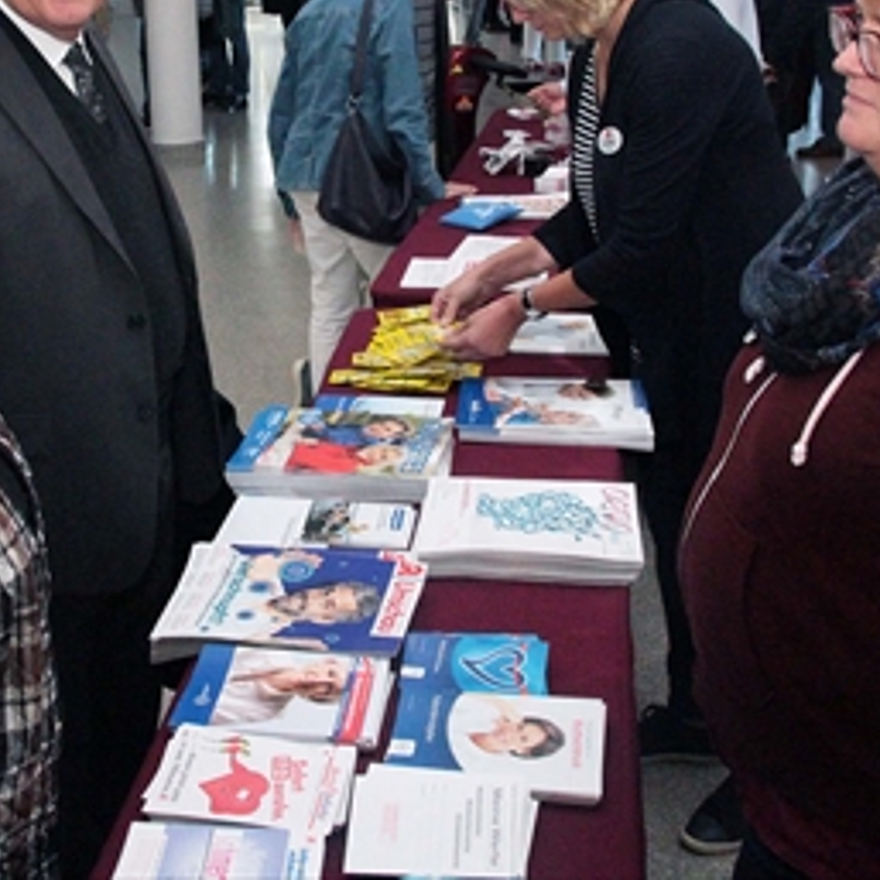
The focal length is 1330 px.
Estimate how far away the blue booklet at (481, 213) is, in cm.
336.1
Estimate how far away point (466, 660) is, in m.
1.476
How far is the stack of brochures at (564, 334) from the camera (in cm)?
250.6
